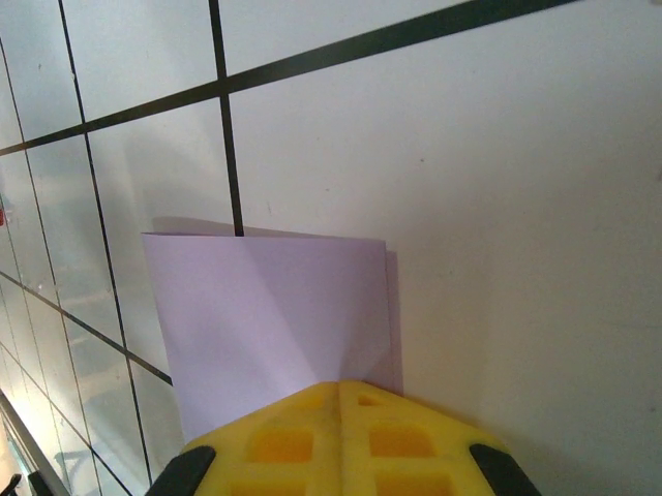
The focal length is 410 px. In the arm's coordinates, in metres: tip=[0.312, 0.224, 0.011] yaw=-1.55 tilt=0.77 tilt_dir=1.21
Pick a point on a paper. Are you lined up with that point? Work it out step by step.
Paper: at (270, 310)
Spot straight below the gripper: (345, 399)
Offset right in the image ~ -0.024 m
Offset up in the image ~ 0.017 m
Image right, in the arm's axes = (cos(yaw), sin(yaw)) = (cos(-1.55), sin(-1.55)) = (0.021, -1.000)
Image up, in the arm's axes = (-sin(yaw), cos(yaw)) = (1.000, 0.021)
Move = offset right * image right + offset up * image up = -0.024 * (0.021, -1.000) + 0.017 * (1.000, 0.021) = (0.016, 0.024) m
Goal = tip + move = (0.312, 0.224) + (0.016, 0.024) = (0.328, 0.248) m
Distance to move = sqrt(0.016**2 + 0.024**2) = 0.029 m
Lined up (within 0.02 m)? 0.029 >= 0.02, so no
